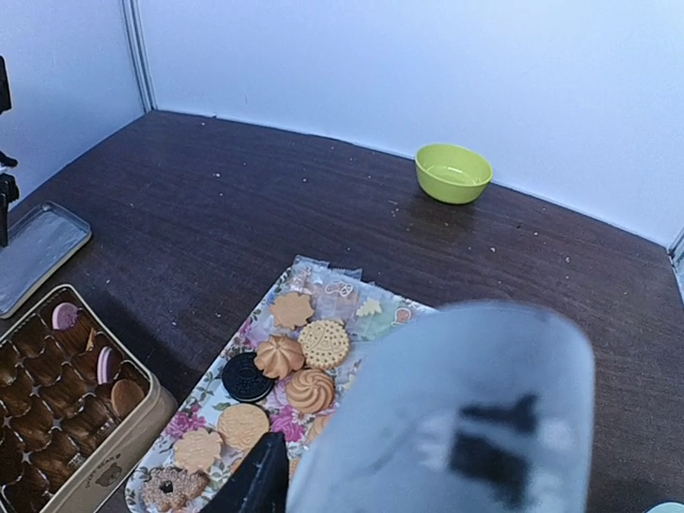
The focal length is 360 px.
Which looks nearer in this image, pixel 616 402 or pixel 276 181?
pixel 616 402

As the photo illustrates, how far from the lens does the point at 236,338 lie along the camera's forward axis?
31.7 centimetres

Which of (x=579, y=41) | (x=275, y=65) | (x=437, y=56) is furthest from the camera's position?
(x=275, y=65)

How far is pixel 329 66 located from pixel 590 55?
1.349 ft

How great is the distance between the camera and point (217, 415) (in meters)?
0.272

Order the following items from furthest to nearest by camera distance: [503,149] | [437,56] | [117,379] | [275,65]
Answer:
1. [275,65]
2. [503,149]
3. [437,56]
4. [117,379]

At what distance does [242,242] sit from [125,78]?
23.91 inches

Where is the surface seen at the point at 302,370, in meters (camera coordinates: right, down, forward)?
(-0.038, 0.100, 0.298)

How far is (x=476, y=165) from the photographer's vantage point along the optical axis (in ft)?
1.665

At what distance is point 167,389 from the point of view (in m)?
0.287

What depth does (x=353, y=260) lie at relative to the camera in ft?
1.352

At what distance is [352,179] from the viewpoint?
532 millimetres

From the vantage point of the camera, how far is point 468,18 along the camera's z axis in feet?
1.373

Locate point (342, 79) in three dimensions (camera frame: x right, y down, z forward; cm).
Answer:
(-0.8, -29.2, 56.0)

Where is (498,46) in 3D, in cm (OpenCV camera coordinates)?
(21.5, -29.5, 42.7)

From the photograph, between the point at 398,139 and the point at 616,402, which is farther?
the point at 398,139

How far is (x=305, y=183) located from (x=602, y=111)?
462 millimetres

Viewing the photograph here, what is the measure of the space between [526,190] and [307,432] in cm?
50.4

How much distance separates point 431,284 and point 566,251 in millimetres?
221

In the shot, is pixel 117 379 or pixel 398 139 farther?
pixel 398 139

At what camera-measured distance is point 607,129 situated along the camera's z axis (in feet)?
1.401

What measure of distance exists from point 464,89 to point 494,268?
279 mm

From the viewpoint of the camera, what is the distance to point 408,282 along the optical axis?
0.393 meters
